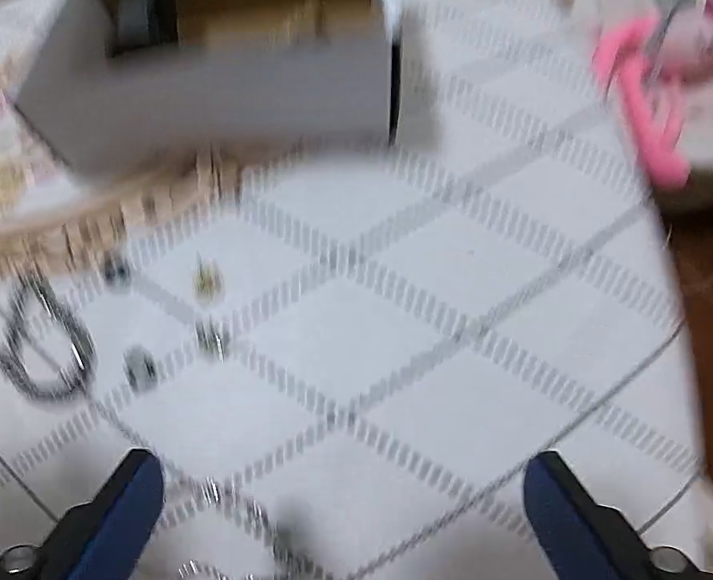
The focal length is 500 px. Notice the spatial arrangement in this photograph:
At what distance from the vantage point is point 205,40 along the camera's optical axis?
0.268 meters

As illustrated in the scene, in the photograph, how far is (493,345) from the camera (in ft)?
0.653

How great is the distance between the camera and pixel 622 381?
190mm

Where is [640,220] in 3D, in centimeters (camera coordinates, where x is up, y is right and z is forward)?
(3.6, 14.2, 21.7)

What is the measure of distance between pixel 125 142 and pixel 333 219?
112mm

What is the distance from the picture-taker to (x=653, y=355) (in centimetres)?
19.3

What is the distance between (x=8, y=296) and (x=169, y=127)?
12.5 cm

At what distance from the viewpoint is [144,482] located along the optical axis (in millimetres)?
97

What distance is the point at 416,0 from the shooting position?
0.279 metres

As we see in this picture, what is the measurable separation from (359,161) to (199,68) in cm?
8.8

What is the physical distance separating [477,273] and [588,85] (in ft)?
0.479

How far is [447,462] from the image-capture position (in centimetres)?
18.3

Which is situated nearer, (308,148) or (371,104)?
(371,104)

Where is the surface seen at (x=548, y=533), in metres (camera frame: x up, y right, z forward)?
(-0.053, 0.043, 0.093)

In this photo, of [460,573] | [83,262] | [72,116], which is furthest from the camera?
[83,262]

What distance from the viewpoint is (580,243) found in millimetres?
214

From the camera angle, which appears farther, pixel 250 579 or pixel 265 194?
pixel 265 194

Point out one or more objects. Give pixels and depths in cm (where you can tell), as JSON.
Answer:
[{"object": "dark ring", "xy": [140, 370]}, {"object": "bracelet", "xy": [46, 354]}, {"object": "pink toy", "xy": [700, 41], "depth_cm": 51.1}]
